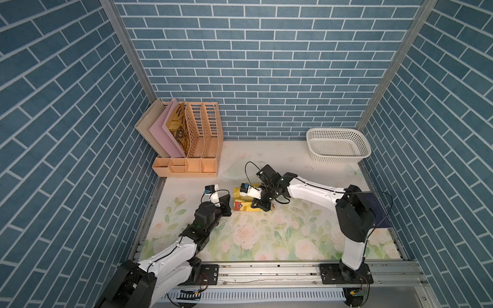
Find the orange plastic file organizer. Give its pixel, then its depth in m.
(204, 157), 1.083 m
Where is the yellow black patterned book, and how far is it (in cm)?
(177, 124), 100.6 cm
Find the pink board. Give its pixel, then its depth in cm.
(159, 129), 92.2 cm
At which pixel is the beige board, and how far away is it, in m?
(143, 126), 0.883 m
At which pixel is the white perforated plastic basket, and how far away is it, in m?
(325, 146), 1.200 m
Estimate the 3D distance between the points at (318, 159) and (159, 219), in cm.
88.7
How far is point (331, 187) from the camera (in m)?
0.554
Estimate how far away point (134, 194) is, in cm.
88.0
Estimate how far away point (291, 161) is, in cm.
112.7
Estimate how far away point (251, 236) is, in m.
0.850
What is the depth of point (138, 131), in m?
0.888
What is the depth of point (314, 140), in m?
1.231
